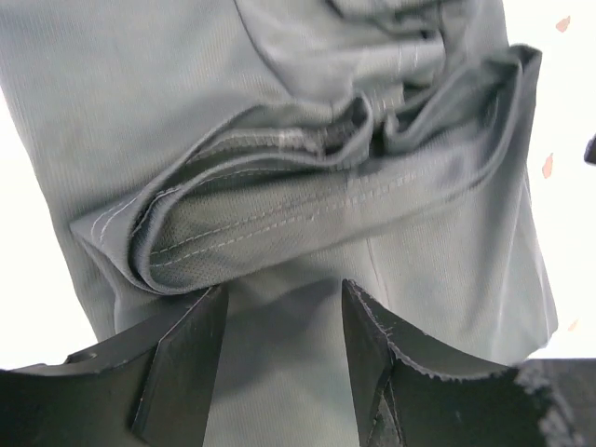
Distance from the fingertips to the loose roll near (x=307, y=186): 4 cm.
